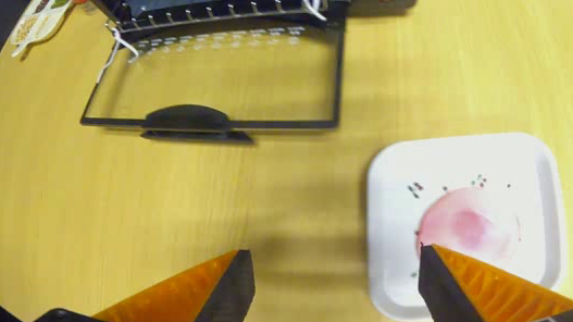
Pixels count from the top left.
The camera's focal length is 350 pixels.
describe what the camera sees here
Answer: A wrist view of a light wood-look surface with a white squarish dish holding something round and pink, a black wire rack with a handle at the top, and two orange-and-black gripper fingers at the bottom.
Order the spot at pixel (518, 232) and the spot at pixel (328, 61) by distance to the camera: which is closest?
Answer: the spot at pixel (518, 232)
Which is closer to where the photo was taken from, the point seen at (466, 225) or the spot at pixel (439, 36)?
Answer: the point seen at (466, 225)
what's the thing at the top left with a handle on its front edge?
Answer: It looks like a black wire-frame rack or basket with a dark handle.
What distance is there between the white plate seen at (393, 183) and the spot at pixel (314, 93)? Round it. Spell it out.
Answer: five inches
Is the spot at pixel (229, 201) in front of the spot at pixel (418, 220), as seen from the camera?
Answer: no
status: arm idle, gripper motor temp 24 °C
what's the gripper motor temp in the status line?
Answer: The gripper motor temp is 24 °C.
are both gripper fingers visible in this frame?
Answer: Yes, both are visible along the bottom edge.
